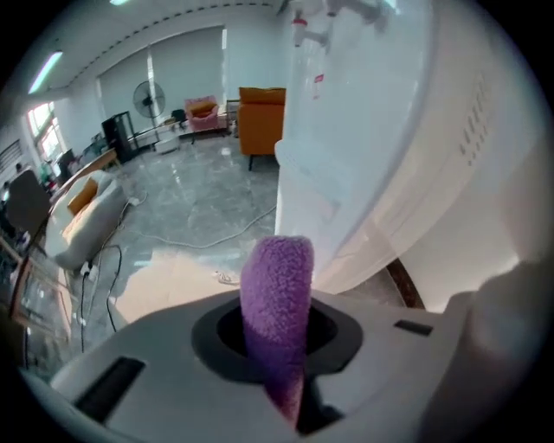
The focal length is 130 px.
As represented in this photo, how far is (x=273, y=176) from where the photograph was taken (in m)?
1.10

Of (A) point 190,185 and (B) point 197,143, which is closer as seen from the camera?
(A) point 190,185

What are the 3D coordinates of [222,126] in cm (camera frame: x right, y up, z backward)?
(-115.2, 204.5, -234.4)

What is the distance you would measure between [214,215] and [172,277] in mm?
405

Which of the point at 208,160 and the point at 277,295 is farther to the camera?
the point at 208,160

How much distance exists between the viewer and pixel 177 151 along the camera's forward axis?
1.67 metres

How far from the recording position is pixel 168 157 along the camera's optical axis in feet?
4.89

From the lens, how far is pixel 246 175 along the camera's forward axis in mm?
1094

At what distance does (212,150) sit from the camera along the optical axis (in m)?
1.62

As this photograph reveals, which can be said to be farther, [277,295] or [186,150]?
[186,150]

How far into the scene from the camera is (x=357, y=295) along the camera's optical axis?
17.67 inches

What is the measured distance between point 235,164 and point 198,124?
1.65 metres

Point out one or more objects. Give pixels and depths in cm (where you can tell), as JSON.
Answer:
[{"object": "taps", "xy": [299, 30]}, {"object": "white water dispenser", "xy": [373, 138]}, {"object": "purple cloth", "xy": [278, 285], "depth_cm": 6.0}]

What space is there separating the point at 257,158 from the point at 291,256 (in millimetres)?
1503

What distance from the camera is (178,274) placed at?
46.3 centimetres

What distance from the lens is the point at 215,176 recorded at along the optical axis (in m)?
1.06

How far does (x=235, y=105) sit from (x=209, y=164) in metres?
1.91

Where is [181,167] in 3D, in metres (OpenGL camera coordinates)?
(-1.073, 0.609, -1.225)
